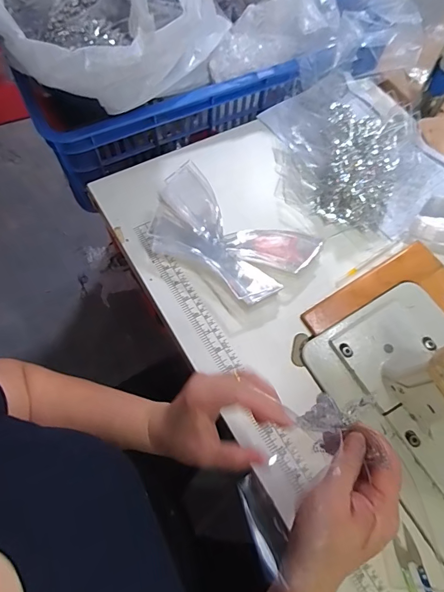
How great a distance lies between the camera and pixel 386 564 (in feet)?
1.260

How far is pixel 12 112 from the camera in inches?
64.08

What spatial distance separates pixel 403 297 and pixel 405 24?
437 mm

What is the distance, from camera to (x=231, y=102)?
63.5cm

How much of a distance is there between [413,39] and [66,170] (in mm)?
571

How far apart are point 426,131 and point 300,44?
24.9cm

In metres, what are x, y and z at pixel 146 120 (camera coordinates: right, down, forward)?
(-0.108, -0.250, 0.563)

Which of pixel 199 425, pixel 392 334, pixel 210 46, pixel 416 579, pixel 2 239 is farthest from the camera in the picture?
pixel 2 239

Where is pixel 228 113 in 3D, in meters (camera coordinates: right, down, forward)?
(0.011, -0.300, 0.648)

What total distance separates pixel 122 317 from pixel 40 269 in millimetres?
339

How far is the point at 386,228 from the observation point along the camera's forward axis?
55.1 centimetres

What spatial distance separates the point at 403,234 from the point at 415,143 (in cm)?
15.4

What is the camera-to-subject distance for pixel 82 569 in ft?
0.807

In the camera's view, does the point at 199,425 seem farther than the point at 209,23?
No

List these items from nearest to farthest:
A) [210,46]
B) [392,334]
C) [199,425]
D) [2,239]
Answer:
[199,425]
[392,334]
[210,46]
[2,239]

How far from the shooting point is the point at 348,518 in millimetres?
281

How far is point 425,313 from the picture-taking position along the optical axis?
0.469 metres

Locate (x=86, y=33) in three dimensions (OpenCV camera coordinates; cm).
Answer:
(-17.0, -32.9, 49.5)

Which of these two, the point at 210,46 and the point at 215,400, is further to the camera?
the point at 210,46

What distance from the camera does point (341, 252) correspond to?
536 millimetres

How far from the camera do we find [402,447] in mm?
421

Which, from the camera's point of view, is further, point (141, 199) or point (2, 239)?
point (2, 239)

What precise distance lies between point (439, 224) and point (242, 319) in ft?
0.977
